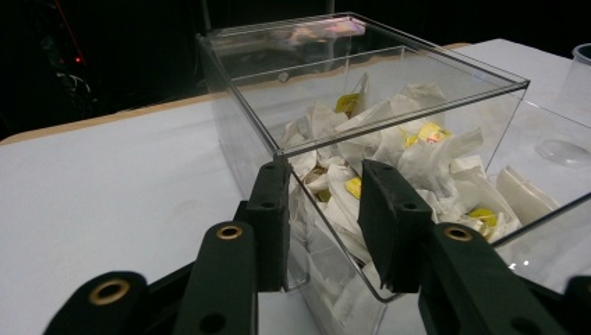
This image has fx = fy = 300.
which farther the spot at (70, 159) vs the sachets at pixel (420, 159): spot at (70, 159)
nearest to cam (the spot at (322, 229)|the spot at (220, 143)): spot at (322, 229)
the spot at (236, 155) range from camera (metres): 0.23
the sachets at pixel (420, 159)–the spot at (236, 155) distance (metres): 0.13
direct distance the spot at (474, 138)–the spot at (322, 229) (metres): 0.13
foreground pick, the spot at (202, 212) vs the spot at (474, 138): spot at (474, 138)
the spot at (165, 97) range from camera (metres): 1.65
